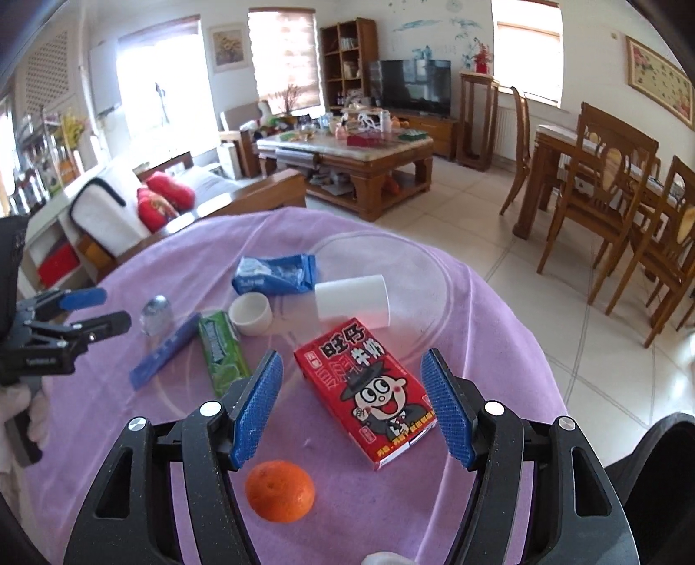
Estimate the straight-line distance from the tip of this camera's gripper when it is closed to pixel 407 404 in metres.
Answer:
0.04

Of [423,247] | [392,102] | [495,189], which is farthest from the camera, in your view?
[392,102]

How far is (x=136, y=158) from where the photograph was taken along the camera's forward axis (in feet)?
6.35

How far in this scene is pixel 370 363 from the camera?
151 mm

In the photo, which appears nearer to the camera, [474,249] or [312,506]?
[312,506]

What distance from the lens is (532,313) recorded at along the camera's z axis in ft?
3.50

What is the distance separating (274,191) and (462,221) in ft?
4.19

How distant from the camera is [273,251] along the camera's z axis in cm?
28.8

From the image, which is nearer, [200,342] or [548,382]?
[548,382]

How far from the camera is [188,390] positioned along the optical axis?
0.18 meters

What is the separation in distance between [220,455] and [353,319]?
12.7 cm

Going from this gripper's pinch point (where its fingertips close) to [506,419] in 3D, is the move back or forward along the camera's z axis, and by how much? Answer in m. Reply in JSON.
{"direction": "back", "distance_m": 0.065}

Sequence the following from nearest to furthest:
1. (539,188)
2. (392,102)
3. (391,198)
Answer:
(539,188) < (391,198) < (392,102)

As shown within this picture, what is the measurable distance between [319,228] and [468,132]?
2993mm

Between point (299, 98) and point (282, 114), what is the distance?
0.55 m

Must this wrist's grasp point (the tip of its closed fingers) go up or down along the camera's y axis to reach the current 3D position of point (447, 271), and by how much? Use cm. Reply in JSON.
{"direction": "up", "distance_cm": 5.5}

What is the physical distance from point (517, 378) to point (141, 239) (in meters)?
1.00

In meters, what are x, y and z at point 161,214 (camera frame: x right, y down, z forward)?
(-0.718, -0.293, 0.815)

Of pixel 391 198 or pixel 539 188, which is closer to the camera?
pixel 539 188

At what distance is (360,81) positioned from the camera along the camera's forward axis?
9.484 ft

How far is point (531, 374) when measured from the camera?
15.9 centimetres

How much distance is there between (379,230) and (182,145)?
320.7cm

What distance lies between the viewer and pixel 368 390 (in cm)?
13.9

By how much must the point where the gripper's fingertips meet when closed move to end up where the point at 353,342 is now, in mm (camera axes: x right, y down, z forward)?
(1, -6, 34)

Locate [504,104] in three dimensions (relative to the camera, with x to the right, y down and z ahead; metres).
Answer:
(1.653, -1.993, 2.000)

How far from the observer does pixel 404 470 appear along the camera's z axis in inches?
5.03

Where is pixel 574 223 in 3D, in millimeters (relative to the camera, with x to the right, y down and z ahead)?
(1919, -582, 1634)
